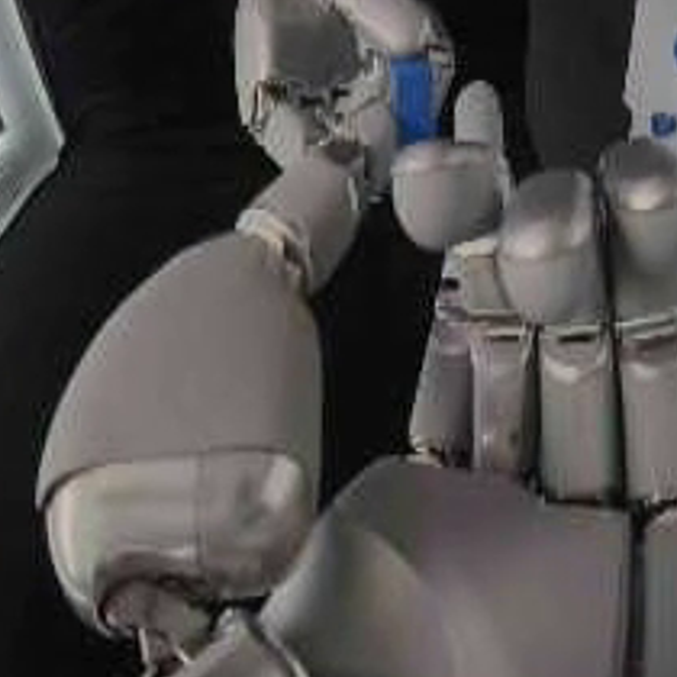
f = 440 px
- How far away from the viewer does the spot at pixel (85, 169) sit?
a. 4.59 meters b. 2.66 meters c. 1.54 meters
- c.
- So how far is the spot at pixel (594, 11) from the spot at pixel (639, 1)?
a. 0.15 meters b. 0.10 meters c. 0.23 meters d. 0.07 meters
- a.
- What distance separates the spot at pixel (85, 169) from the spot at pixel (111, 56)?
a. 0.79 meters b. 0.39 meters c. 1.61 meters
- b.
- Distance of the spot at pixel (153, 130) relative to the spot at pixel (156, 49)?
a. 0.31 meters b. 0.19 meters
- a.
